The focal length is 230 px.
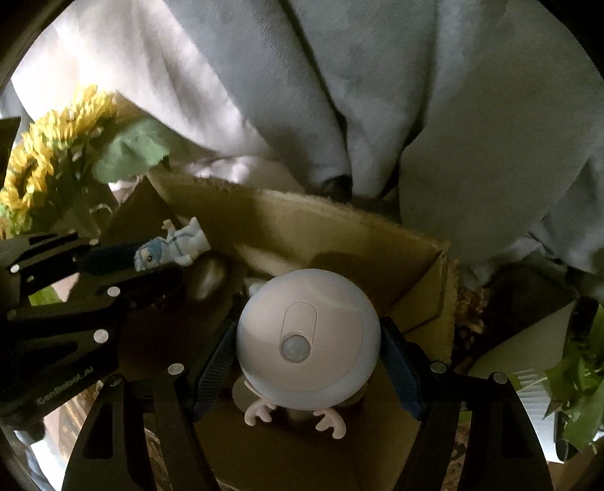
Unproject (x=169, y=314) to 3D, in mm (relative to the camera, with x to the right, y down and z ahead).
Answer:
(-154, 63, 226)

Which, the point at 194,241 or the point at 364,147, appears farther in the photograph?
the point at 364,147

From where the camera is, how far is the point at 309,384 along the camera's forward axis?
0.276ft

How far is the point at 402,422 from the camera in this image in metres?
0.089

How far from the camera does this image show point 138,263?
11.5 cm

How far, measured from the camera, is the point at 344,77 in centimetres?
10.6

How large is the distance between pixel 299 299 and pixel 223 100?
24.6 centimetres

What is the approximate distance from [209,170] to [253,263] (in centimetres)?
15.2

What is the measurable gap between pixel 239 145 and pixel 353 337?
245 millimetres

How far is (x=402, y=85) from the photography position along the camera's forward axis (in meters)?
0.096

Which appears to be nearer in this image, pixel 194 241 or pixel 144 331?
pixel 194 241

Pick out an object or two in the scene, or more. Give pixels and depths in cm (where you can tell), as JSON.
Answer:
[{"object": "box", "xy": [340, 234], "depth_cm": 13.4}, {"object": "white ribbed pot", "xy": [536, 397]}]

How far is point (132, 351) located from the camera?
159mm

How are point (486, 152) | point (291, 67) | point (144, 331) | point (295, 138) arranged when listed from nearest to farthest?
point (486, 152)
point (291, 67)
point (295, 138)
point (144, 331)

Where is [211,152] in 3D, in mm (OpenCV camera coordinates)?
(-107, -120, 228)

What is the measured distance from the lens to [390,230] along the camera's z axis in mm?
115

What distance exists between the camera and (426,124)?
0.111m

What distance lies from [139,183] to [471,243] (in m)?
0.260
